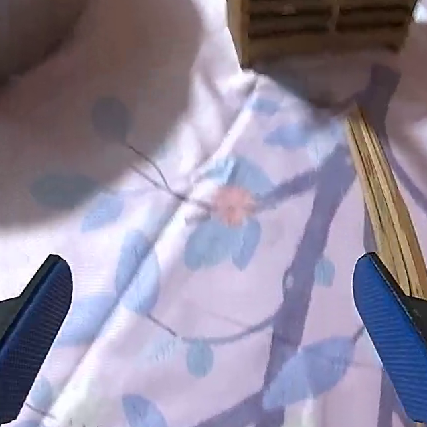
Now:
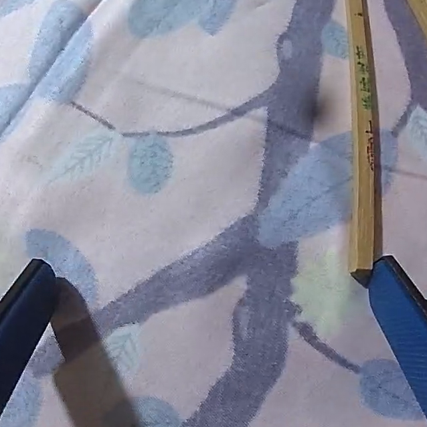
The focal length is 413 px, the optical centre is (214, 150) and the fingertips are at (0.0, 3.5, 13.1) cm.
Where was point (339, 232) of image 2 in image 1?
[310, 401]
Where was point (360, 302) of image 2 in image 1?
out of view
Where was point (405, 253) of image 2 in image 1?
[349, 415]
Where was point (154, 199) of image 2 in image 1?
[202, 380]
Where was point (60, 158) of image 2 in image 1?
[142, 351]
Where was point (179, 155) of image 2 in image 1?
[218, 355]
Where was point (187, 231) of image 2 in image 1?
[221, 399]
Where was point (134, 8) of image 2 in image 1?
[188, 245]
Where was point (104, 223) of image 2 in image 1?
[171, 392]
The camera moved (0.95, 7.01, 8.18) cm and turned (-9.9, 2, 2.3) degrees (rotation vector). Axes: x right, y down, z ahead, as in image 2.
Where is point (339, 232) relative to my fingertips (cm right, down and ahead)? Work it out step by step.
Match in image 1: (310, 401)
Lens distortion: too large to triangulate
Depth ≈ 12.1 cm
Right of the camera ≈ 3.8 cm
Down from the camera ≈ 2.5 cm
From the fingertips = (right, down, depth) - fingertips = (3.8, 2.5, 12.1) - (0.0, 3.5, 13.1) = (3.8, -1.0, -1.0) cm
Would the fingertips close on that exact spot? maybe
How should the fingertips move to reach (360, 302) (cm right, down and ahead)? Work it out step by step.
Match in image 1: out of view, so can't triangulate
Depth ≈ 11.2 cm
Right of the camera ≈ 4.4 cm
Down from the camera ≈ 4.5 cm
From the fingertips = (right, down, depth) - fingertips = (4.4, 4.5, 11.2) - (0.0, 3.5, 13.1) = (4.4, 1.0, -1.9) cm
Would the fingertips close on that exact spot? maybe
